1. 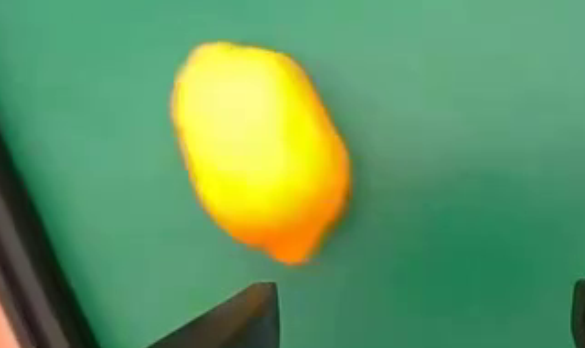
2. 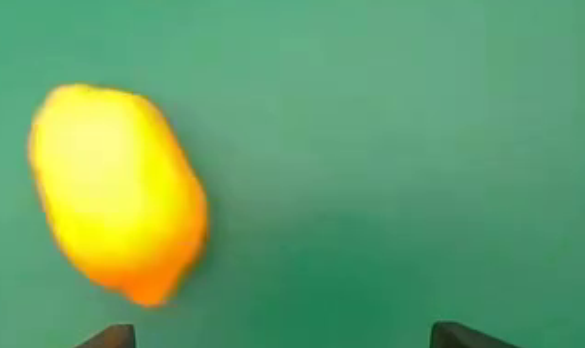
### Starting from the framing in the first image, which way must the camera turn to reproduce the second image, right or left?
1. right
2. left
1.

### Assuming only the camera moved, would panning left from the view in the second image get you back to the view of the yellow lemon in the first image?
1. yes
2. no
1.

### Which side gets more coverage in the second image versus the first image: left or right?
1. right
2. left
1.

